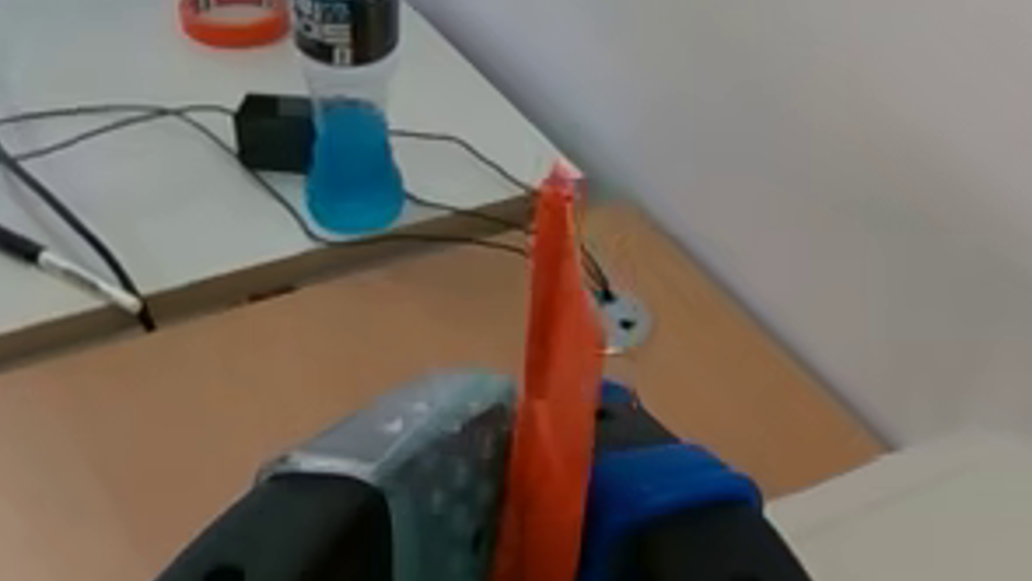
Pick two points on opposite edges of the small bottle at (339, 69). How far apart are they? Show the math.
Actual span ≈ 5.6 cm
Edges: (304, 71), (388, 68)
Span in the image = sqrt((388 - 304)^2 + (71 - 68)^2) = 84 px
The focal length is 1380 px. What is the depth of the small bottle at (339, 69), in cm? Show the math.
Distance from the camera = focal length * actual span / span in the image = 1380 * 5.6 / 84 = 92.0 cm
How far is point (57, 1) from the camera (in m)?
1.201
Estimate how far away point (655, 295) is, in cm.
98.4
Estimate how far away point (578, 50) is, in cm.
107.1
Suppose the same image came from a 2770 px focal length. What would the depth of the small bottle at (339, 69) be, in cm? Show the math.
Distance from the camera = focal length * actual span / span in the image = 2770 * 5.6 / 84 = 184.7 cm
